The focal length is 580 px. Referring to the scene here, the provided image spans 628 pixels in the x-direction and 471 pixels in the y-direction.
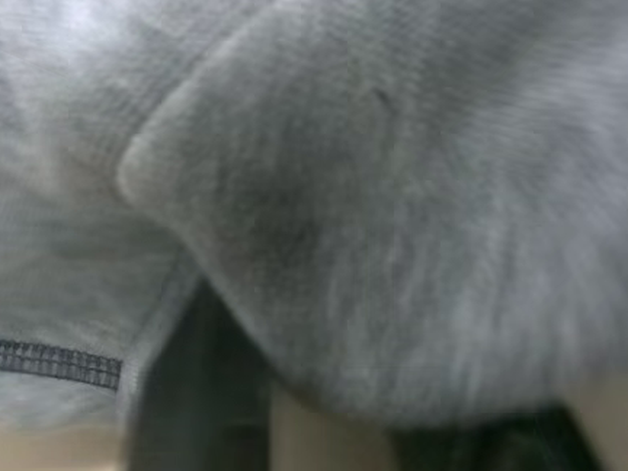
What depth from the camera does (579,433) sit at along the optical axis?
0.210 feet

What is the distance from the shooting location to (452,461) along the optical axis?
0.205ft

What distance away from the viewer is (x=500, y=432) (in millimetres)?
61

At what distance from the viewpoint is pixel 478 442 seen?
6.1cm
